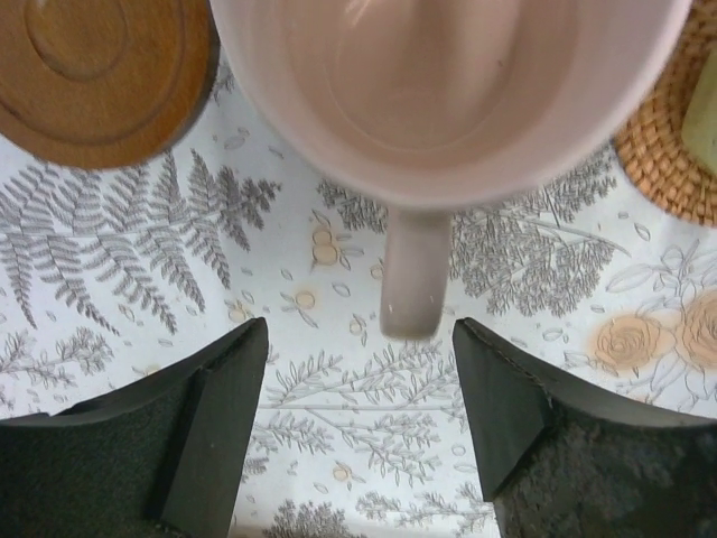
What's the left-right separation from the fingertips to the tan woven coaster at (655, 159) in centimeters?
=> right by 11.5 centimeters
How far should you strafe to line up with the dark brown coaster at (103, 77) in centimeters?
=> left by 10.2 centimeters
